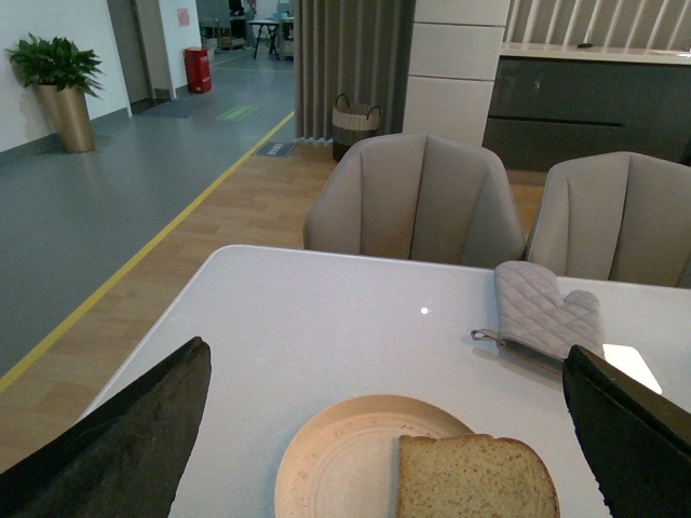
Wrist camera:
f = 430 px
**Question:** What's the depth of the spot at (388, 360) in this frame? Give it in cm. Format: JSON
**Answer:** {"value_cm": 59.0}

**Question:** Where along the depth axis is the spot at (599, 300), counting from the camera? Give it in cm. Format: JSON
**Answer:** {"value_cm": 73.1}

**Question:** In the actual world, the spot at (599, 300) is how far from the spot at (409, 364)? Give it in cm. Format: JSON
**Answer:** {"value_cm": 38.5}

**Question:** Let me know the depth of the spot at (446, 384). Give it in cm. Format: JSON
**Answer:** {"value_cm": 55.1}

